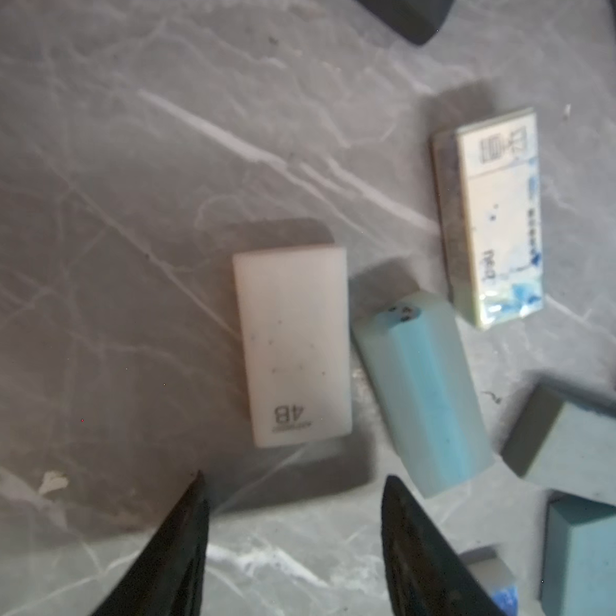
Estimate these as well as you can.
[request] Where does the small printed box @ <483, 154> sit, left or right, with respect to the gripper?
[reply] right
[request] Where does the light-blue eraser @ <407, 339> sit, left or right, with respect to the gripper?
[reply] right
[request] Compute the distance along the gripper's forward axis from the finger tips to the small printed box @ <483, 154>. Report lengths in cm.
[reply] approx. 1.3 centimetres
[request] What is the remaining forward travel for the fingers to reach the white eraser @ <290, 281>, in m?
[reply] approx. 0.006 metres
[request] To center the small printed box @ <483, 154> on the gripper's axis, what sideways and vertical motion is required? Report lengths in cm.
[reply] 3.8 centimetres to the right, 8.1 centimetres up
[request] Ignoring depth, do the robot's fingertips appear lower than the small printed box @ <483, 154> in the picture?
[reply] yes
